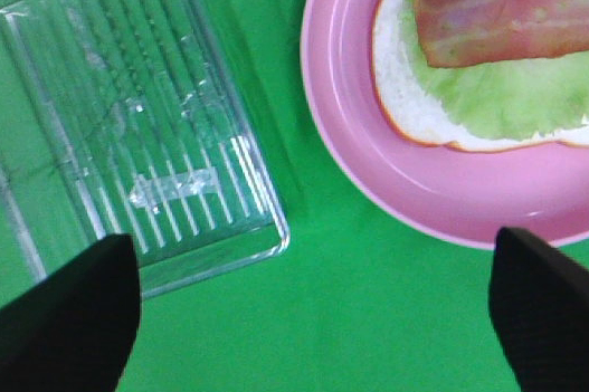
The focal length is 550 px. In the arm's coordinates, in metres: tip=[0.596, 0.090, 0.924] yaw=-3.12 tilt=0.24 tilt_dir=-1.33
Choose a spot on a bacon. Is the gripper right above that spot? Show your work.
Bacon: at (539, 6)
Spot straight below the gripper: (323, 146)
Error right in the picture ≈ 0.105 m
Error up in the picture ≈ 0.073 m
Picture right, in the arm's axes = (cos(yaw), sin(yaw)) = (cos(-3.12), sin(-3.12)) = (-1.000, -0.022)
Picture up, in the arm's axes = (-sin(yaw), cos(yaw)) = (0.022, -1.000)
Move = error right · picture right + error up · picture up = 0.105 · (-1.000, -0.022) + 0.073 · (0.022, -1.000) = (-0.103, -0.075) m
Goal = tip + move = (0.596, 0.090) + (-0.103, -0.075) = (0.493, 0.015) m
Distance to move = √((-0.103)² + (-0.075)²) = 0.127 m
Lined up (within 0.02 m)? 0.127 ≥ 0.02, so no
